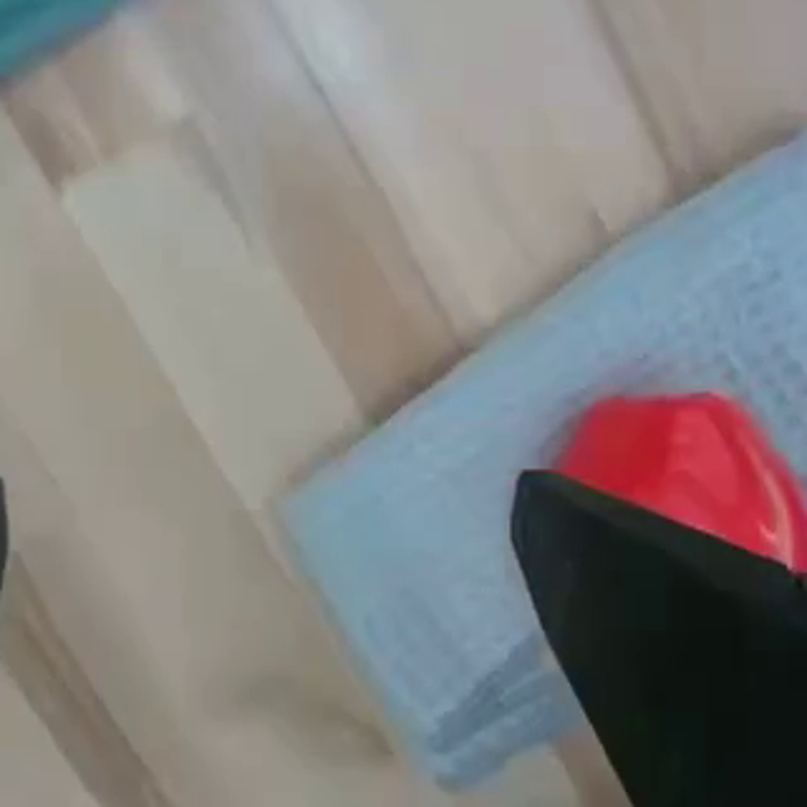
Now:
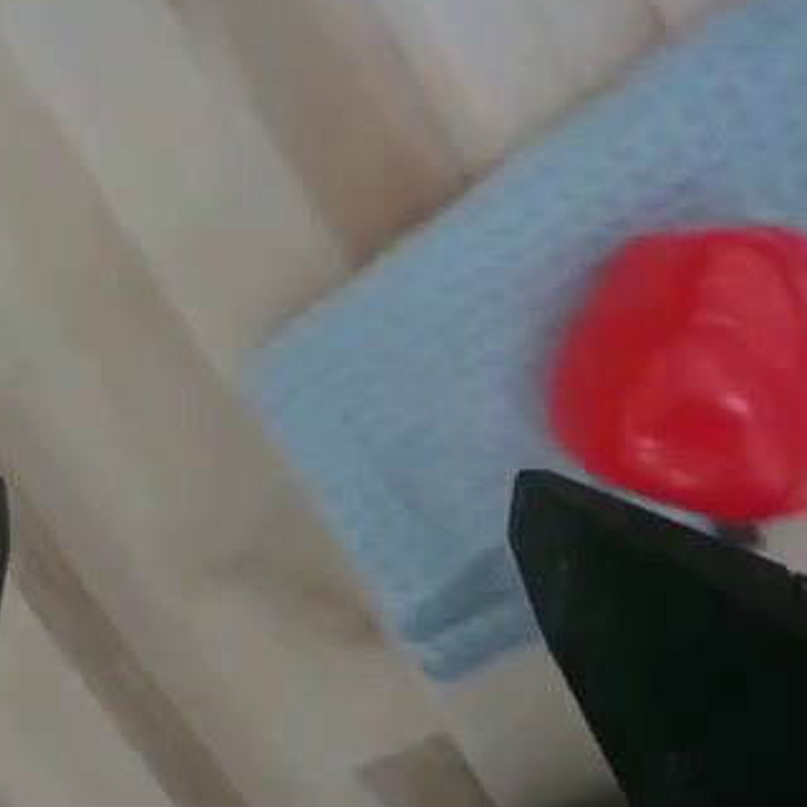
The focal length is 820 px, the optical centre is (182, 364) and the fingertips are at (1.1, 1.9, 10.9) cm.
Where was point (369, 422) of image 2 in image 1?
[393, 554]
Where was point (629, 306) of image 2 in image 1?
[603, 454]
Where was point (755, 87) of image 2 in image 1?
[681, 285]
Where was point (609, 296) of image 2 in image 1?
[585, 446]
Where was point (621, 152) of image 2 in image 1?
[586, 331]
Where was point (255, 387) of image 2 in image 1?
[293, 528]
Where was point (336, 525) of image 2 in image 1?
[364, 648]
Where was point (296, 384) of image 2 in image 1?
[330, 524]
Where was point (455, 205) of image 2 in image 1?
[459, 372]
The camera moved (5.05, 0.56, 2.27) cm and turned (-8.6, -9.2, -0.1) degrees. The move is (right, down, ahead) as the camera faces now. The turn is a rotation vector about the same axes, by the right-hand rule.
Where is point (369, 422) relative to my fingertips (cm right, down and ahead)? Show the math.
In image 1: (393, 554)
Lens distortion: small
With the camera's turn undone = (393, 554) rotated by (8.6, 9.2, 0.1) degrees = (534, 435)
Shift in x = 534 - 369 = 165 px
Pixels from centre = 534 - 182 = 352 px
Depth = (focal length * move right - pixels from centre * move ahead) / shift = (820 * 5.05 - 352 * 2.27) / 165 = (4141 - 799.04) / 165 = 3341.96 / 165 = 20.3 cm
Right of the camera = (x - centre x) * depth / focal length = (369 - 182) * 20.3 / 820 = 4.6 cm
Down from the camera = (y - centre y) * depth / focal length = (422 - 364) * 20.3 / 820 = 1.4 cm
From the fingertips = (right, down, depth) - fingertips = (4.6, 1.4, 20.3) - (1.1, 1.9, 10.9) = (3.5, -0.5, 9.4) cm
If I closed now, would that point be between the fingertips? no
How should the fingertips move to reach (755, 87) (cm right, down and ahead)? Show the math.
In image 1: (681, 285)
Lens distortion: small
With the camera's turn undone = (681, 285) rotated by (8.6, 9.2, 0.1) degrees = (902, 141)
Shift in x = 902 - 755 = 147 px
Pixels from centre = 902 - 182 = 720 px
Depth = (focal length * move right - pixels from centre * move ahead) / shift = (820 * 5.05 - 720 * 2.27) / 147 = (4141 - 1634.4) / 147 = 2506.6 / 147 = 17.1 cm
Right of the camera ≈ 12.1 cm
Down from the camera ≈ -5.9 cm
From the fingertips = (right, down, depth) - fingertips = (12.1, -5.9, 17.1) - (1.1, 1.9, 10.9) = (11.0, -7.8, 6.2) cm
If I closed now, would that point be between the fingertips? no
